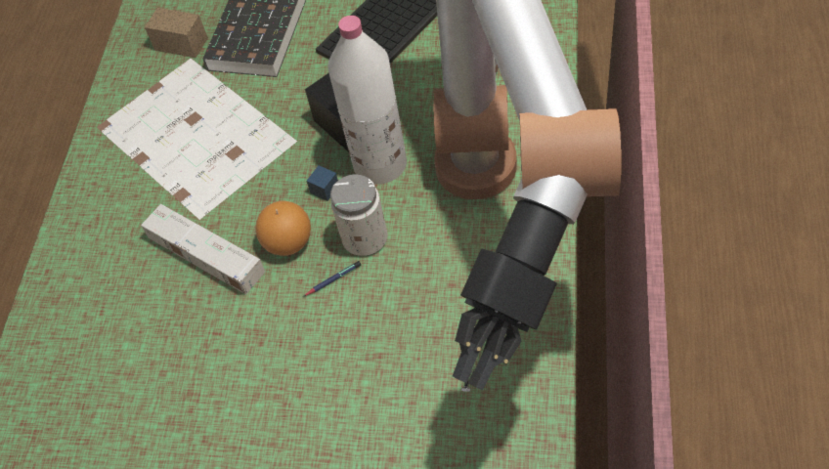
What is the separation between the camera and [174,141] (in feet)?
5.481

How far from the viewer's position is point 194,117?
5.564 ft

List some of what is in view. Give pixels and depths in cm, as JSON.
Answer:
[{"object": "bottle", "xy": [367, 104], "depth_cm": 141.5}, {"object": "cube", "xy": [322, 183], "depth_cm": 154.5}]

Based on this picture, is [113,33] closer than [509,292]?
No

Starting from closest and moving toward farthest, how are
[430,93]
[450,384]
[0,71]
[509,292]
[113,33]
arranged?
[509,292] → [450,384] → [430,93] → [113,33] → [0,71]

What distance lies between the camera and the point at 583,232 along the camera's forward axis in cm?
221.1

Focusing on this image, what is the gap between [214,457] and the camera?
4.412ft

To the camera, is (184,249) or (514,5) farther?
(184,249)

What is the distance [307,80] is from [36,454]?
0.753 m

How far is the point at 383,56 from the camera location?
1.394 meters

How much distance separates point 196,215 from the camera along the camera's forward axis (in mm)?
1578

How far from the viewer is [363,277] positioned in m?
1.480

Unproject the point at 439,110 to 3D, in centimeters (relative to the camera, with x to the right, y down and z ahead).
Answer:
(3.6, -18.0, 143.1)

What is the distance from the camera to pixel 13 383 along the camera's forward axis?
4.732 feet

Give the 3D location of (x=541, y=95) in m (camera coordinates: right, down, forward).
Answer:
(0.141, -0.156, 1.098)

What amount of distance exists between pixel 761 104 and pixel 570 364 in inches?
49.93

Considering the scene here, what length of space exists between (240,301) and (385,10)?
0.618 m

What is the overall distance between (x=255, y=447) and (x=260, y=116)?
0.598 m
